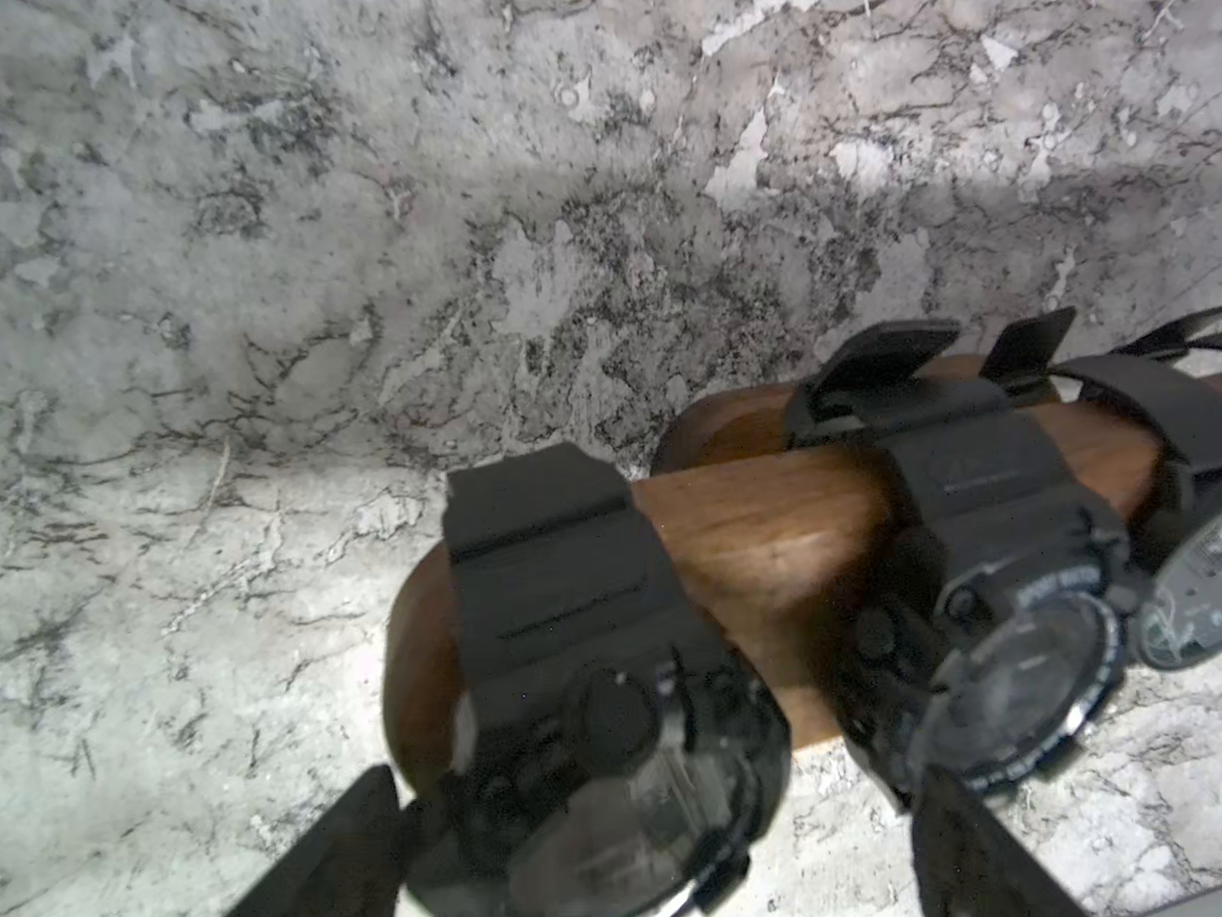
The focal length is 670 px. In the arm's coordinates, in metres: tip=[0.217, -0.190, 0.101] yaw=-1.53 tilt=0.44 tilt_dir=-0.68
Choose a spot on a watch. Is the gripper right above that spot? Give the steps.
Watch: at (599, 773)
Where the gripper would land: (643, 798)
Gap right in the picture ≈ -0.009 m
Gap up in the picture ≈ 0.014 m
Picture right, in the arm's axes = (cos(yaw), sin(yaw)) = (cos(-1.53), sin(-1.53)) = (0.041, -0.999)
Picture up, in the arm's axes = (-sin(yaw), cos(yaw)) = (0.999, 0.041)
Move = gap right × picture right + gap up × picture up = -0.009 × (0.041, -0.999) + 0.014 × (0.999, 0.041) = (0.014, 0.010) m
New position = tip + move = (0.217, -0.190) + (0.014, 0.010) = (0.231, -0.180) m
Distance to move = √(0.014² + 0.010²) = 0.017 m
Lined up (within 0.02 m)? 0.017 < 0.02, so yes
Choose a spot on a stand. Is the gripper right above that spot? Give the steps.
Stand: at (765, 523)
Where the gripper would land: (643, 798)
Gap right in the picture ≈ 0.023 m
Gap up in the picture ≈ 0.033 m
Picture right, in the arm's axes = (cos(yaw), sin(yaw)) = (cos(-1.53), sin(-1.53)) = (0.041, -0.999)
Picture up, in the arm's axes = (-sin(yaw), cos(yaw)) = (0.999, 0.041)
Move = gap right × picture right + gap up × picture up = 0.023 × (0.041, -0.999) + 0.033 × (0.999, 0.041) = (0.034, -0.022) m
New position = tip + move = (0.217, -0.190) + (0.034, -0.022) = (0.251, -0.212) m
Distance to move = √(0.034² + (-0.022)²) = 0.040 m
Lined up (within 0.02 m)? 0.040 ≥ 0.02, so no
